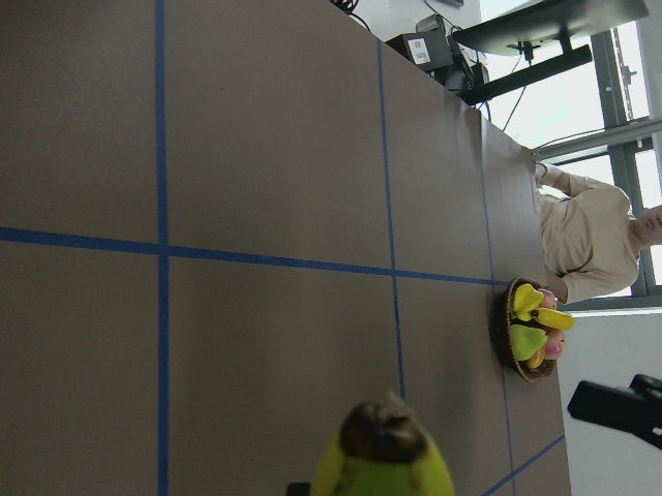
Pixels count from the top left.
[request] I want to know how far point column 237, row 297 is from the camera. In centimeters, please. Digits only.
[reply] 50.3
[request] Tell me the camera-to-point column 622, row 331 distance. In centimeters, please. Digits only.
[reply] 213.3
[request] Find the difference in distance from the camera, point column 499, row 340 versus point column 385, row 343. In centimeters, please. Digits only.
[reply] 32.9
